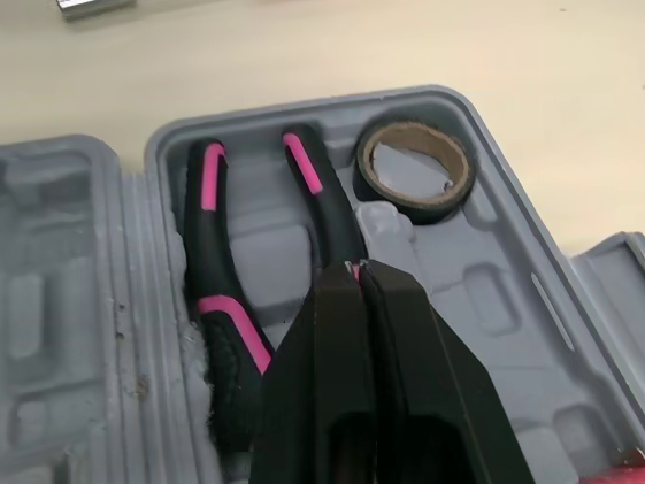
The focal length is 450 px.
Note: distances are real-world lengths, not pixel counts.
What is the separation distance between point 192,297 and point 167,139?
0.06 metres

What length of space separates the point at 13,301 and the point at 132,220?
0.128 ft

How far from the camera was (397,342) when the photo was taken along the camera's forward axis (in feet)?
0.22

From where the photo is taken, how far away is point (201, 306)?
0.12 metres

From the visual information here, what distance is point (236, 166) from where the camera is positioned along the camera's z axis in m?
0.16

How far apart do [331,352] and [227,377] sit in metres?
0.06

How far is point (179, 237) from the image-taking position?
0.13m

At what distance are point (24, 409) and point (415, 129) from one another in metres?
0.15

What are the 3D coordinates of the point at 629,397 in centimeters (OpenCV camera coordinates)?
(8.2, 4.2, 12.0)

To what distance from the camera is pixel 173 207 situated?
0.476ft

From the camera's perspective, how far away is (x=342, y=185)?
0.526 feet

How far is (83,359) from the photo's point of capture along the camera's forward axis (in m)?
0.13

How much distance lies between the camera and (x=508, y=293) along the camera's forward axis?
0.480ft

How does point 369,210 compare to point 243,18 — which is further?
point 243,18

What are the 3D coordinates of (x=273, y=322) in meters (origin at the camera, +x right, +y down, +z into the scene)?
(-0.015, 0.024, 0.137)

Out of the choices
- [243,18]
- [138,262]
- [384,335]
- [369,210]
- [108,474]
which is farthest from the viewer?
[243,18]

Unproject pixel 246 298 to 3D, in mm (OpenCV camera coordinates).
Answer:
(-22, 16, 130)

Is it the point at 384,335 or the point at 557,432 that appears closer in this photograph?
the point at 384,335

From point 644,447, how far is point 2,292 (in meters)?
0.18

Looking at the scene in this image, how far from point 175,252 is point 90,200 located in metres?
0.04

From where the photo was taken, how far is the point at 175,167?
15.1cm

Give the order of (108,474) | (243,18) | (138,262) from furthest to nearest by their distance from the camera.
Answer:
(243,18) > (138,262) > (108,474)
